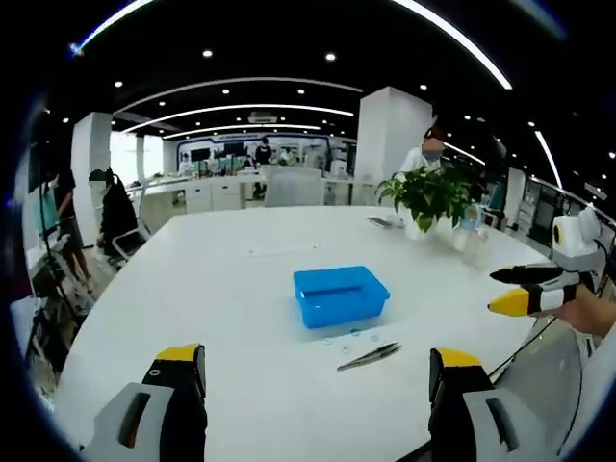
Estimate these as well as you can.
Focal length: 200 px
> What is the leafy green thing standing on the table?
A potted plant
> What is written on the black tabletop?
The tabletop is white, not black
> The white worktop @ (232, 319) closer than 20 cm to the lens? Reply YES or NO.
NO
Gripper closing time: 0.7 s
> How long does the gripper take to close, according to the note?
0.7 s
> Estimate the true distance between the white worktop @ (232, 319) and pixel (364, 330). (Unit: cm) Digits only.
24.1
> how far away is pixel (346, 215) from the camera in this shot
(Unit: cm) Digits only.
96.6
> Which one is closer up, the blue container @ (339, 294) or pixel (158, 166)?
blue container @ (339, 294)
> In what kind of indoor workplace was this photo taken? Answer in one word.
Office
